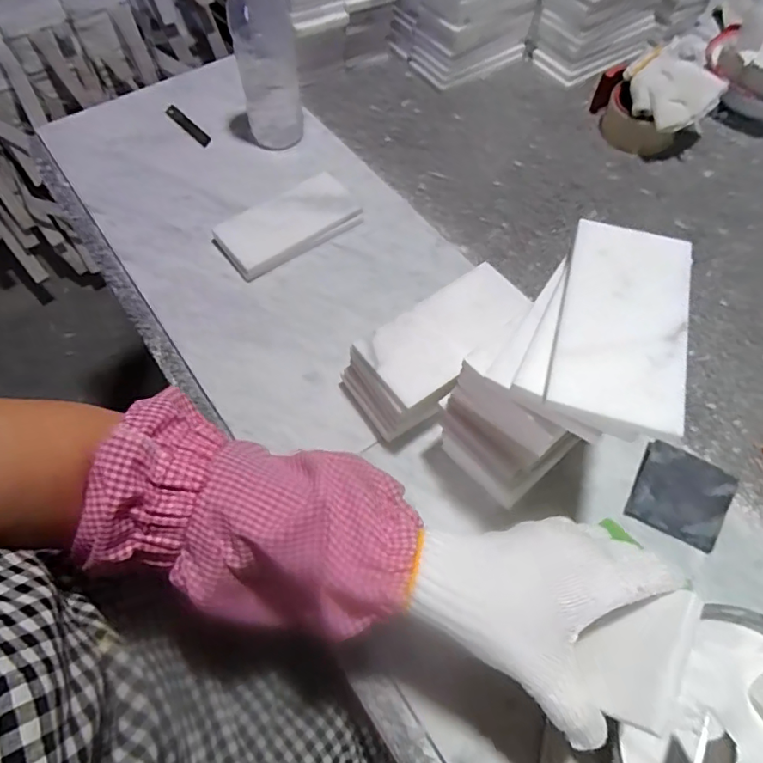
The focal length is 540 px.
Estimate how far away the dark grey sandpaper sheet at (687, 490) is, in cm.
43.6
